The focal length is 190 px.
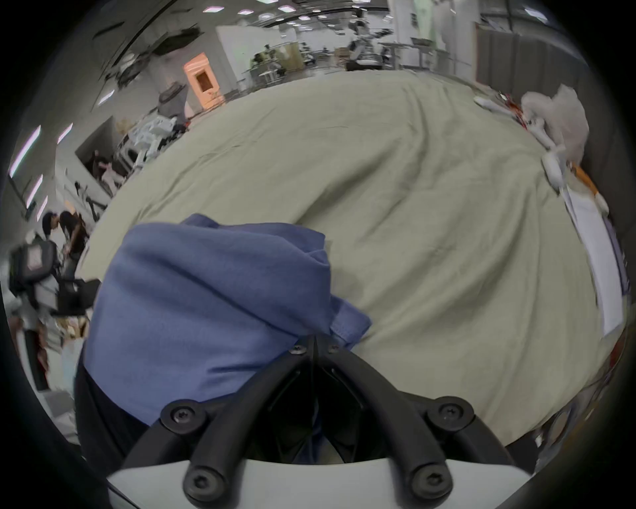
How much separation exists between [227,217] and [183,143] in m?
0.60

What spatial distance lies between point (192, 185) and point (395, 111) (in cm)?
34.6

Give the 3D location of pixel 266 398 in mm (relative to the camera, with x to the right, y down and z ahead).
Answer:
(-19, 51, 53)

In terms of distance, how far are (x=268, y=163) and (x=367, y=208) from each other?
0.459 ft

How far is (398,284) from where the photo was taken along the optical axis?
10.8cm

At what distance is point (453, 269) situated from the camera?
10.3 cm

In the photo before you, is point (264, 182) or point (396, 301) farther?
point (264, 182)

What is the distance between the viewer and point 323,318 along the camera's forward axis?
0.354 ft

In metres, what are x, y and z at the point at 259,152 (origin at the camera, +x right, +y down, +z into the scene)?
(-0.082, -0.142, 0.231)

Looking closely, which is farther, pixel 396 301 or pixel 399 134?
pixel 399 134

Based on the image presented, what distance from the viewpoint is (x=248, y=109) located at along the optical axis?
1.446 feet

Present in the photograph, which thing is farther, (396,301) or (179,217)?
(179,217)

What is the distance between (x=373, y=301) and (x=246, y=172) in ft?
0.67

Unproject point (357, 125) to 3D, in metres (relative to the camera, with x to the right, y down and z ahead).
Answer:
(0.054, -0.181, 0.219)

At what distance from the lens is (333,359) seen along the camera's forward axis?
0.245ft

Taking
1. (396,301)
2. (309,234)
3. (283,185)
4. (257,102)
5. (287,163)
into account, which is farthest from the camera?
(257,102)

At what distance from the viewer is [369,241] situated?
12.6cm

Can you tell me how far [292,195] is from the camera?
0.17 metres

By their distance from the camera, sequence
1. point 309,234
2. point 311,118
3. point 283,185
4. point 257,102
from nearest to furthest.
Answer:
point 309,234 < point 283,185 < point 311,118 < point 257,102

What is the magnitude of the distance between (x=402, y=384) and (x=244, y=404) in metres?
0.08

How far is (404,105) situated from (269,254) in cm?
34.8

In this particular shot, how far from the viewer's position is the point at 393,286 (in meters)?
0.11

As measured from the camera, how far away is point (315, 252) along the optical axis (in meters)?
0.13
